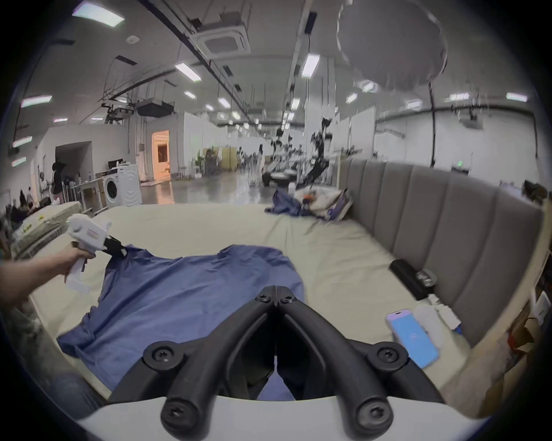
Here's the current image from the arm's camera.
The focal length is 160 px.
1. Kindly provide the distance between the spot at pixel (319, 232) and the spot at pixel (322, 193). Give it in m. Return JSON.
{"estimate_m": 0.33}
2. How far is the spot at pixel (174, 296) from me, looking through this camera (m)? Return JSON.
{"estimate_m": 0.33}
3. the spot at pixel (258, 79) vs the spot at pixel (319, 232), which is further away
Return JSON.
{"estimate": "spot at pixel (258, 79)"}
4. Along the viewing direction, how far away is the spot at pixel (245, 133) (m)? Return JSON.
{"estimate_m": 6.79}
